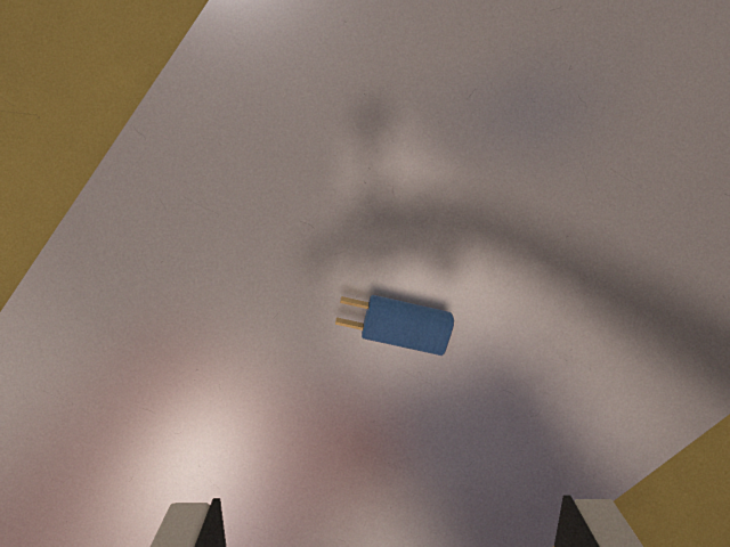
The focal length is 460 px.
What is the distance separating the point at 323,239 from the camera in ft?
0.794

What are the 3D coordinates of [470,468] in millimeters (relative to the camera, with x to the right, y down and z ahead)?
(66, 123, 287)

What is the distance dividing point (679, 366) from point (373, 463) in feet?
0.619

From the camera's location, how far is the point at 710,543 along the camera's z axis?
1.002 ft

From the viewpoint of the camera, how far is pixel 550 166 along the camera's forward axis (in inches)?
9.00

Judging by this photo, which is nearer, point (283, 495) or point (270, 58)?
point (270, 58)

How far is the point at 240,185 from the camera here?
0.767 ft

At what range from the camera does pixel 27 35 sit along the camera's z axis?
0.216 m

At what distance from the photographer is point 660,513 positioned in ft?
0.978

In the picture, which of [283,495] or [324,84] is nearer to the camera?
[324,84]

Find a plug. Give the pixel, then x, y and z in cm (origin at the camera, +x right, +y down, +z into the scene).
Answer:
[403, 324], at (2.0, 2.7, 24.0)

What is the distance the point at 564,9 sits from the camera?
20.7 cm

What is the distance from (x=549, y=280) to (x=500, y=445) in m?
0.108

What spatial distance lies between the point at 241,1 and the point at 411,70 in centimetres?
8.3

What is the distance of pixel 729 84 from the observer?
21.6cm

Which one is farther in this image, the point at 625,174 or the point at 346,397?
the point at 346,397

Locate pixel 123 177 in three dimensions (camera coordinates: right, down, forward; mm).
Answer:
(-123, -49, 233)

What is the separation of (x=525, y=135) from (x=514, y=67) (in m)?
0.031
